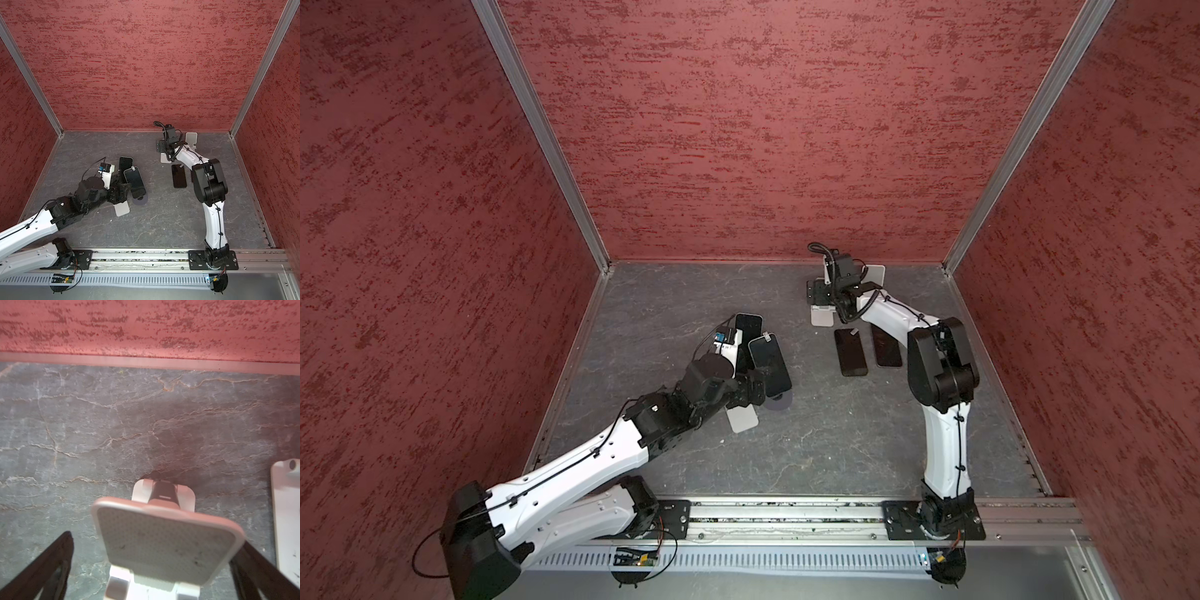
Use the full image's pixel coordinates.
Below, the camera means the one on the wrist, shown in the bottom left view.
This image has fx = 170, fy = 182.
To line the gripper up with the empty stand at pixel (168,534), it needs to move eleven millimetres right.
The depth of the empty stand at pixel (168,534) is seventy-four millimetres.
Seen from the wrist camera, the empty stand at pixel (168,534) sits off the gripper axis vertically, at twenty-two millimetres up.
